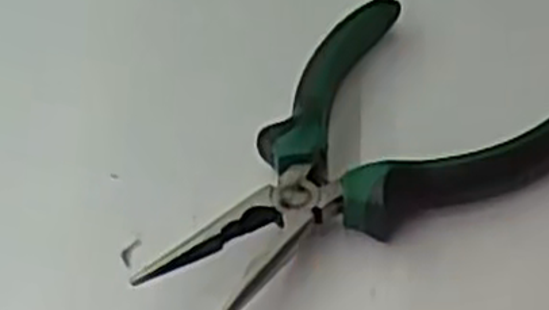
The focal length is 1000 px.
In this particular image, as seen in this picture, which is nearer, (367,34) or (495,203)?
(495,203)

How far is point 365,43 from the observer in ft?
1.27

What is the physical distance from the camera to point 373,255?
325mm

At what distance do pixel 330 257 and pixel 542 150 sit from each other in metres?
0.08

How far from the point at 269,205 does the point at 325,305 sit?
0.04 m

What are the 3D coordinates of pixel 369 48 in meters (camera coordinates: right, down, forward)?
(0.037, -0.041, 0.390)

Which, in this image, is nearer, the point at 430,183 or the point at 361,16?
the point at 430,183

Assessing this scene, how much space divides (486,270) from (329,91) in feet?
0.29

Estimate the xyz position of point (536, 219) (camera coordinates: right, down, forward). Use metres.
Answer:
(0.087, 0.022, 0.340)

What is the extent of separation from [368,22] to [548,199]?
3.81 inches

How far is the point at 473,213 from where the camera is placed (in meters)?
0.34

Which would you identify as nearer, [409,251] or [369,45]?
[409,251]

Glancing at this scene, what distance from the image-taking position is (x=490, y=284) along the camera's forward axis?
0.33 meters

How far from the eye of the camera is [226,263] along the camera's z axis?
1.059ft

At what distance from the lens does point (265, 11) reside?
46.7cm

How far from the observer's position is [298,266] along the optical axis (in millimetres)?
323

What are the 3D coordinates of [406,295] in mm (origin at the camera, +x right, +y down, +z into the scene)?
(42, 45, 320)

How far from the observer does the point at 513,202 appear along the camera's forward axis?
339 mm

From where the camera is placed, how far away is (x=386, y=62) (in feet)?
1.32

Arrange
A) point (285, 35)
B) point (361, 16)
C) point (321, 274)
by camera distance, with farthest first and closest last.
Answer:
1. point (285, 35)
2. point (361, 16)
3. point (321, 274)

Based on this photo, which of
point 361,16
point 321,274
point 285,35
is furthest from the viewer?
point 285,35

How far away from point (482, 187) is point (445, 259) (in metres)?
0.03
